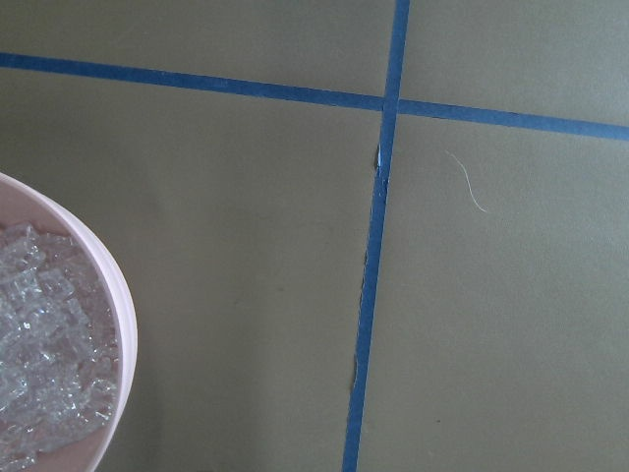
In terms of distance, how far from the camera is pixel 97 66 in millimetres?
317

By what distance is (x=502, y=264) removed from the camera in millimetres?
325

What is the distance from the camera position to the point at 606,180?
1.070 feet

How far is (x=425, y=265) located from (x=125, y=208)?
0.705 ft

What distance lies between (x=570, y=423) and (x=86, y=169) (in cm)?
39.0

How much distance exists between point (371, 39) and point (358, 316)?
19.6 centimetres

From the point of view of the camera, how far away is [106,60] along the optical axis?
1.040ft

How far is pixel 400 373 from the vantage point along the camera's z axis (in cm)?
32.4

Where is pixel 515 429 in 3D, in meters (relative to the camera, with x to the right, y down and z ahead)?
(0.144, 0.140, 0.327)

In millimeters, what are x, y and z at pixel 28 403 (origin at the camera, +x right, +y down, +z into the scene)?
(-171, 101, 270)

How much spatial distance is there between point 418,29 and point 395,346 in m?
0.23

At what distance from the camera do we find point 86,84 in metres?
0.32

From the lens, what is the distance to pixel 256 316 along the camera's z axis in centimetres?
32.1

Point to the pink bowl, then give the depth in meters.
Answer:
[112,295], 0.227 meters

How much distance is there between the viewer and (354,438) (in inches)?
12.75
